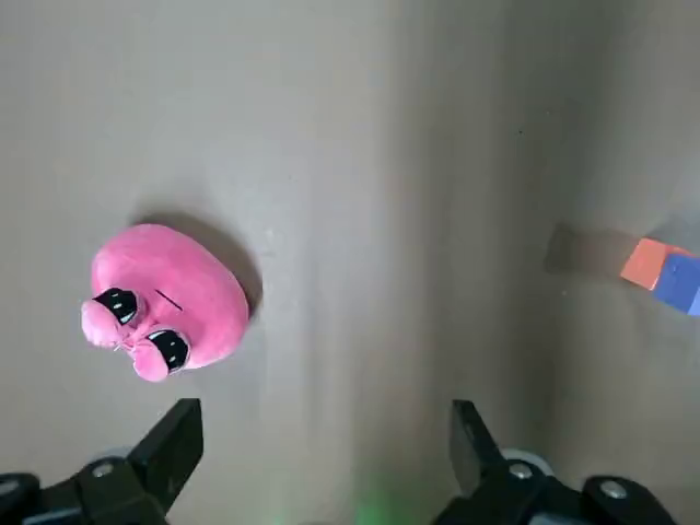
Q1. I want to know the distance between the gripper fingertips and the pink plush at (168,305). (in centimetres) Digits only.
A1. 35.1

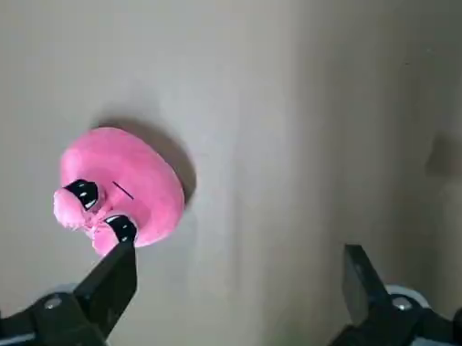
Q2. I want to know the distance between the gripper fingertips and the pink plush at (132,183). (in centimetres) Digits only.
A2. 36.7

